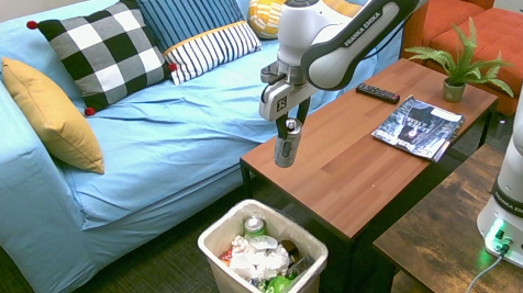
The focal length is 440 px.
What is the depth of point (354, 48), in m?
0.764
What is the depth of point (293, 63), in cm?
89.9
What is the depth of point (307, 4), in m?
0.839
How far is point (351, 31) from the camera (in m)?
0.750
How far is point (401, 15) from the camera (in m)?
0.725
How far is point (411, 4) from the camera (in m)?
0.717
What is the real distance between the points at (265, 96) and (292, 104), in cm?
9.4
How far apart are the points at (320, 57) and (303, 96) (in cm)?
23.4
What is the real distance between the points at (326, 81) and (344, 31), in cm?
9.9
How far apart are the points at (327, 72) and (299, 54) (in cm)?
12.5
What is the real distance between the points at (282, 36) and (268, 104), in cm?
14.6
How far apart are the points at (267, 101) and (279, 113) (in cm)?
4.9
